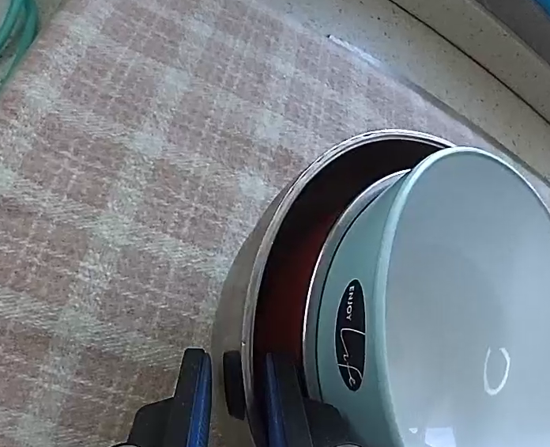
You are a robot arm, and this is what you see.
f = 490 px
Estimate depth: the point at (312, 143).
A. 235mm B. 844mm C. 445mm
A
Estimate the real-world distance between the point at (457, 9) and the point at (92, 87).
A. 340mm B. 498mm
A
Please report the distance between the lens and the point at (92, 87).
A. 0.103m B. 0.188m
B
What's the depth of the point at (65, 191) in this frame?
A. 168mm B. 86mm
A
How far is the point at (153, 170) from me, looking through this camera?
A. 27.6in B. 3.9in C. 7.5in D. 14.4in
C
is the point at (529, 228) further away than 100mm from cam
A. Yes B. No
A
